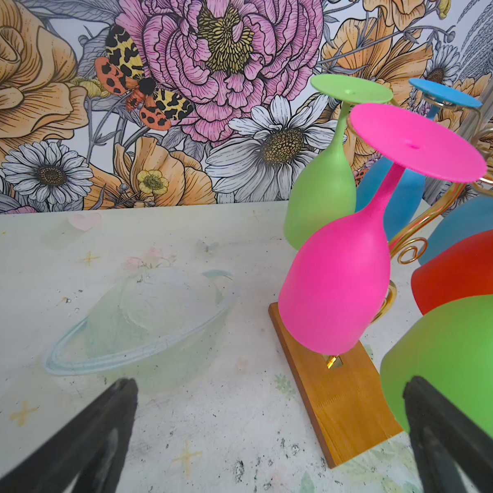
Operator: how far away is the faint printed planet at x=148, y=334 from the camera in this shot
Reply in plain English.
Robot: The faint printed planet at x=148, y=334 lies at roughly 39.6 centimetres from the camera.
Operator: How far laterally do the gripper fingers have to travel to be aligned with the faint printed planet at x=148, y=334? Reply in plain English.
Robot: Seen from the wrist camera, the faint printed planet at x=148, y=334 is offset from the fingertips by 17.2 centimetres left.
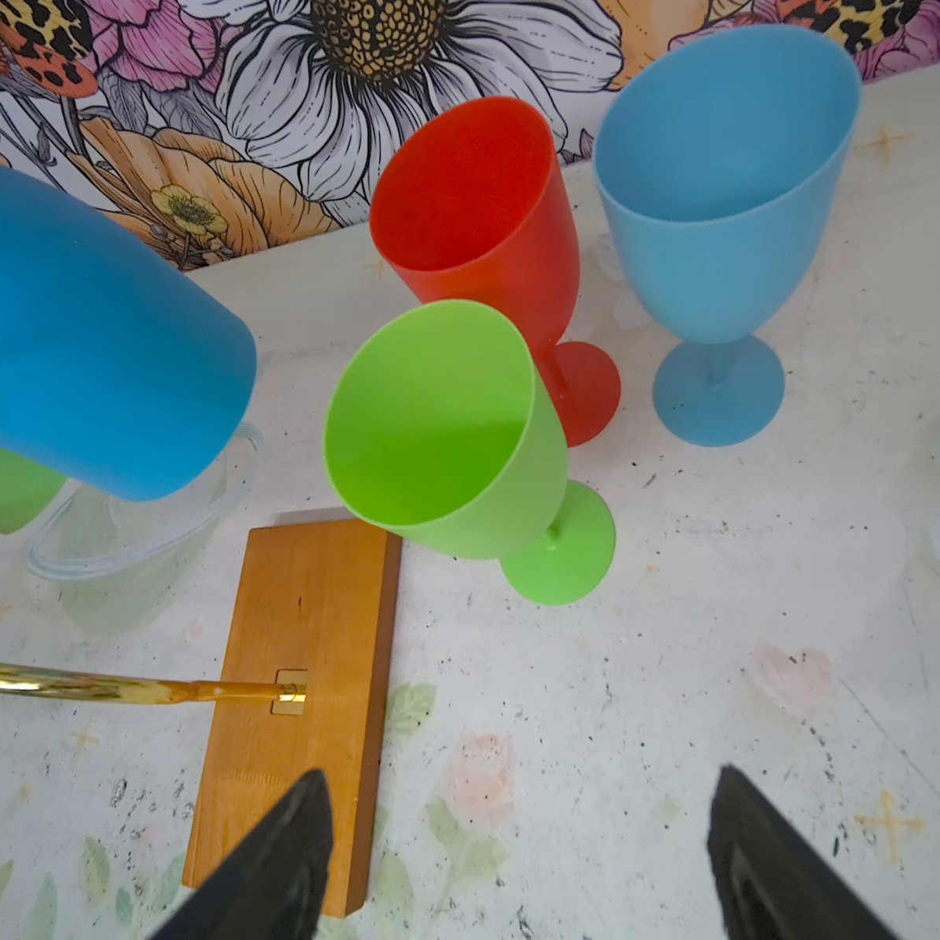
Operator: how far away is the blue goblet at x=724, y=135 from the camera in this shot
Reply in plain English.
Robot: The blue goblet at x=724, y=135 lies at roughly 21.7 centimetres from the camera.
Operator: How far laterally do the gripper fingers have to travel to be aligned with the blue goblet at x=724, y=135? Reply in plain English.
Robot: Seen from the wrist camera, the blue goblet at x=724, y=135 is offset from the fingertips by 8.8 centimetres right.
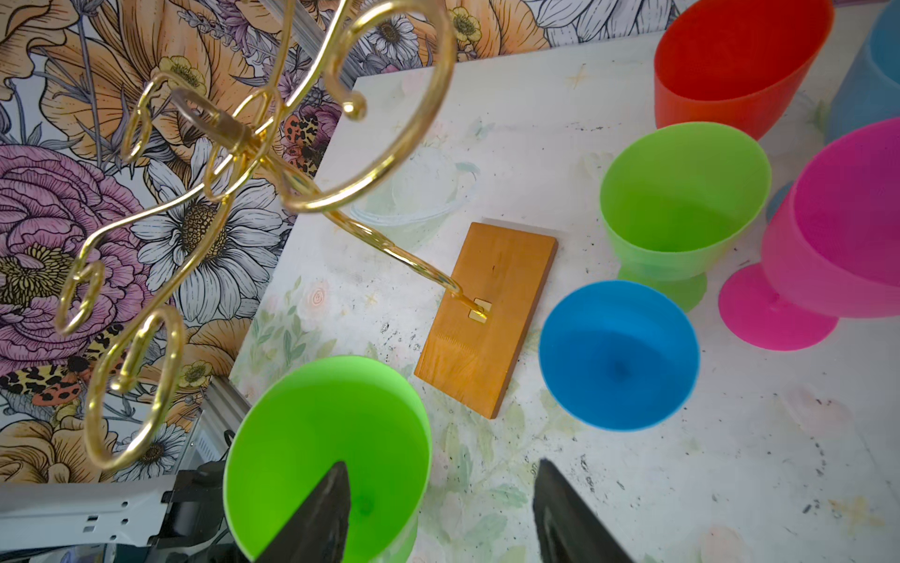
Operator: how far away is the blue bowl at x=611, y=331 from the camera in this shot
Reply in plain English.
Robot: The blue bowl at x=611, y=331 lies at roughly 24.5 centimetres from the camera.
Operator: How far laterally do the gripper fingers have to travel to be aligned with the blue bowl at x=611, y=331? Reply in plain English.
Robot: Seen from the wrist camera, the blue bowl at x=611, y=331 is offset from the fingertips by 13.5 centimetres right.
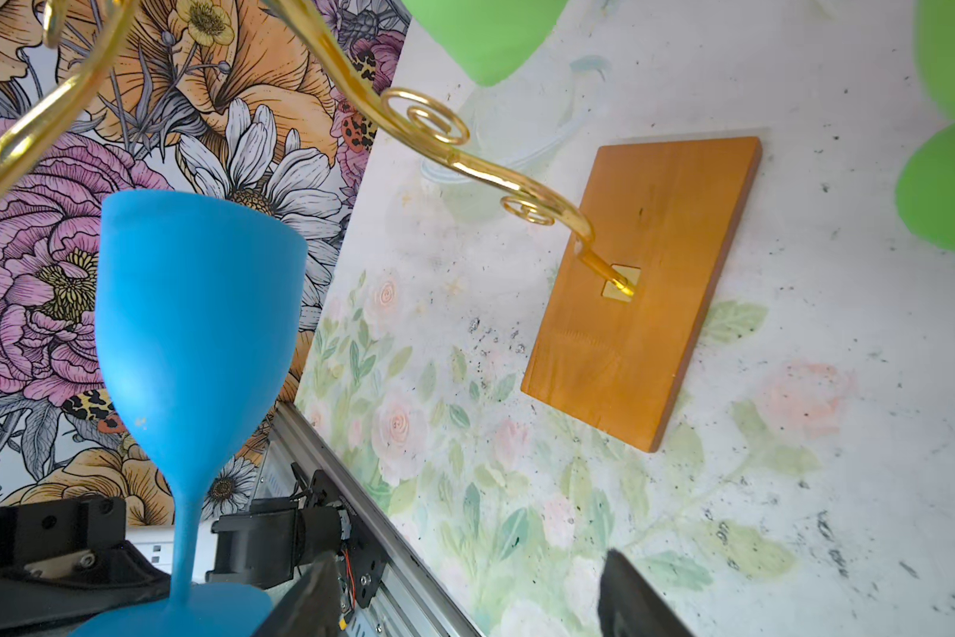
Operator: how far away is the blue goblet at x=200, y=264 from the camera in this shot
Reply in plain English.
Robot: The blue goblet at x=200, y=264 lies at roughly 15.6 centimetres from the camera.
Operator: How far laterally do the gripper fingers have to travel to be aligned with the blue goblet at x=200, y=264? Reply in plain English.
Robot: Seen from the wrist camera, the blue goblet at x=200, y=264 is offset from the fingertips by 10.3 centimetres left.
